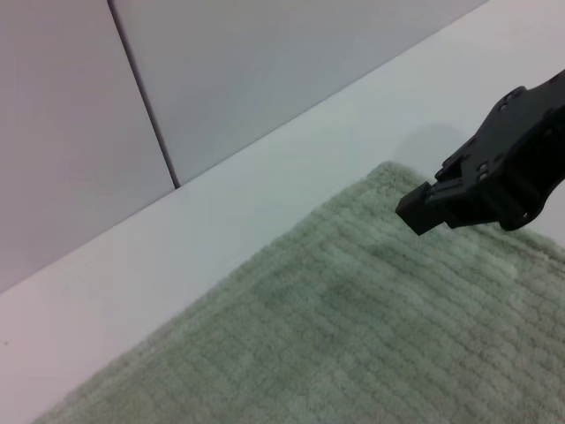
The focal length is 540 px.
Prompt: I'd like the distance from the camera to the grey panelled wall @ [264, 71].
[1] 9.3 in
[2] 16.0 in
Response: [2] 16.0 in

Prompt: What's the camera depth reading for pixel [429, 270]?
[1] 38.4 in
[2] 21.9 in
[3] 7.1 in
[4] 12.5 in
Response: [4] 12.5 in

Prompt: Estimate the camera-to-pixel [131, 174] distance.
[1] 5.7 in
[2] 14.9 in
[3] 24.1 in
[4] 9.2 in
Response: [2] 14.9 in

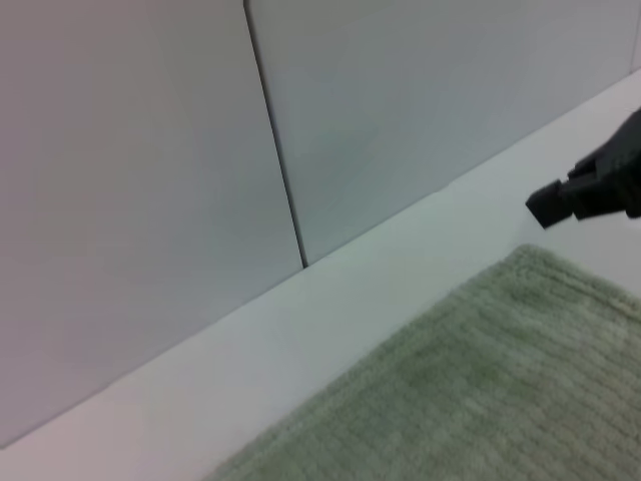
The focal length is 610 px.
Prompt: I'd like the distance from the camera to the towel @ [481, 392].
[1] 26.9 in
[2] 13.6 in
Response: [2] 13.6 in

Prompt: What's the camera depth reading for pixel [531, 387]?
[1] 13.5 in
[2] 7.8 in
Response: [1] 13.5 in

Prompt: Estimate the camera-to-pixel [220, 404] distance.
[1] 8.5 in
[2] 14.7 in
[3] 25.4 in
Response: [2] 14.7 in

